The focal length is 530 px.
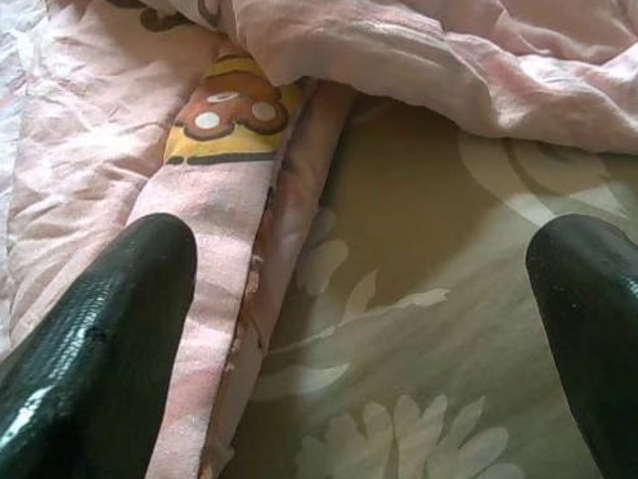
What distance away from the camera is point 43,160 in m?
0.239

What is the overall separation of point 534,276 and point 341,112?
0.542ft

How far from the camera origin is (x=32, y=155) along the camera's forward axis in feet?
0.798

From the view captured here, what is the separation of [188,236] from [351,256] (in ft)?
0.422

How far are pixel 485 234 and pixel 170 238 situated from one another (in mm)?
150

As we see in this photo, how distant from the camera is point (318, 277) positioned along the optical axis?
0.220 metres

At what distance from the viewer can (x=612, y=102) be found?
19.6cm

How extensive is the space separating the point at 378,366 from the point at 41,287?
12.9 cm

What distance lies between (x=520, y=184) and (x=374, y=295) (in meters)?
0.075

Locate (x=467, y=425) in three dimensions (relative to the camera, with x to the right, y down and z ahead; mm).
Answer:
(55, 70, 198)

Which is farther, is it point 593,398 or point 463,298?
point 463,298

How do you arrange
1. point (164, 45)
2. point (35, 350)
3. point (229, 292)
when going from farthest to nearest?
point (164, 45) > point (229, 292) > point (35, 350)

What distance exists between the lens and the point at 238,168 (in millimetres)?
200

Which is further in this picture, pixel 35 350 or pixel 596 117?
pixel 596 117

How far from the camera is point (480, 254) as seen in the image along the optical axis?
0.207 meters

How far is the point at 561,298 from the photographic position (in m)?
0.087

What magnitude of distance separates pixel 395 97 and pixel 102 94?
0.146 metres

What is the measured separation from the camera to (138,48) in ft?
0.878

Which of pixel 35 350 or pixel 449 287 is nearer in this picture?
pixel 35 350

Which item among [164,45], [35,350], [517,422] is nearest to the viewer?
[35,350]

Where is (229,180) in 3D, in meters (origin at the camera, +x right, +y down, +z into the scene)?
(-0.033, -0.022, 0.196)

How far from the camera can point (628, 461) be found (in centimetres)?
7.2

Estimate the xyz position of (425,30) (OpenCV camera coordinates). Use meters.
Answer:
(0.041, -0.081, 0.199)
